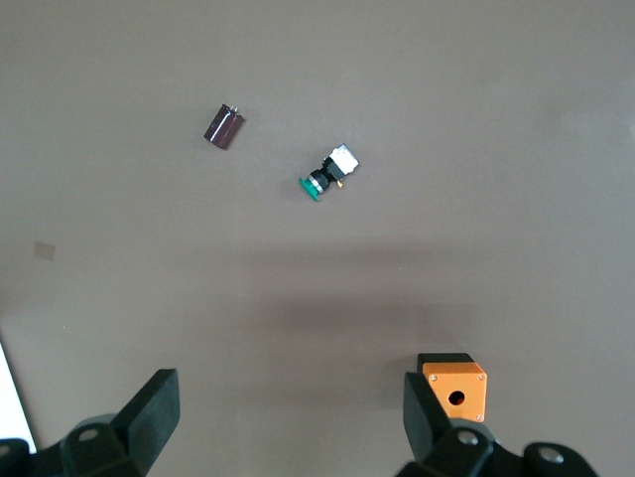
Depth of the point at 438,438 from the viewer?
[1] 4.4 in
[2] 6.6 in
1

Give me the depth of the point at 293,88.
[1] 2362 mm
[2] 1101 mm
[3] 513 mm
3

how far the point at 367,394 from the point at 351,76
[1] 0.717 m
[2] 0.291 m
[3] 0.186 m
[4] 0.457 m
4

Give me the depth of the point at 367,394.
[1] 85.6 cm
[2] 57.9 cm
2

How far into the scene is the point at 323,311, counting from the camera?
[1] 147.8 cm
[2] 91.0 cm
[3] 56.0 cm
3

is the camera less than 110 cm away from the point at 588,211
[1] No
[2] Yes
2

